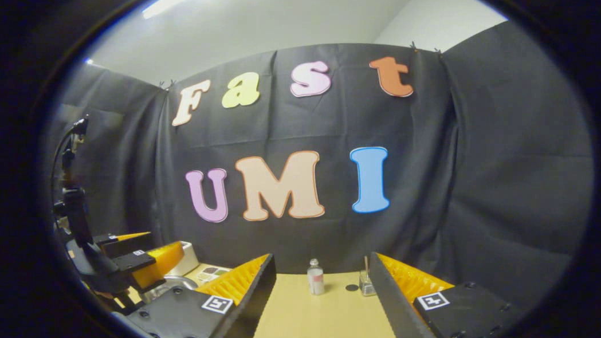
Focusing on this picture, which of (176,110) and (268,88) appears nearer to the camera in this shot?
(268,88)

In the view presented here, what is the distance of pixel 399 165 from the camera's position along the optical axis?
0.702 m

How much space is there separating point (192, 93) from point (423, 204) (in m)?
1.455

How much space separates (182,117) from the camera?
3.029ft

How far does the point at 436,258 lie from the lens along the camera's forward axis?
2.155 ft

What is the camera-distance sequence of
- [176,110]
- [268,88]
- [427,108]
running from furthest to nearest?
[176,110] > [268,88] > [427,108]

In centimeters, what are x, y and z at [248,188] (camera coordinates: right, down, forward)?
(-23.7, 9.6, 81.4)

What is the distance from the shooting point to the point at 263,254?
807 mm

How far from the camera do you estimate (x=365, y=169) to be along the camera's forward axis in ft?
2.380

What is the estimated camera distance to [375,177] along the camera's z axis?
28.32 inches

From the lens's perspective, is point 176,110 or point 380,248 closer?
point 380,248

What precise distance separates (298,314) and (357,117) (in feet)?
2.993

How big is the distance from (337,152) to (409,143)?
12.92 inches

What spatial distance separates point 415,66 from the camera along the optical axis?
0.658 meters

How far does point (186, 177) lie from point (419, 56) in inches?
57.56

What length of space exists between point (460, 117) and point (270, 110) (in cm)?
89.3

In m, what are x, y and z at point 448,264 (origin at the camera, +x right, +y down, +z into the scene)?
(0.725, 0.538, 0.571)

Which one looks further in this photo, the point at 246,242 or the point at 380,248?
the point at 246,242

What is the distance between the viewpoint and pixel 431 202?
673 mm

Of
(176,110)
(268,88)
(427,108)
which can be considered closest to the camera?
(427,108)

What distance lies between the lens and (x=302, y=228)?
0.774 m

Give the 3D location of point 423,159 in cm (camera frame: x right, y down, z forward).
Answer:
(52.4, -5.5, 66.1)

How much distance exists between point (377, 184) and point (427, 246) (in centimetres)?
48.8
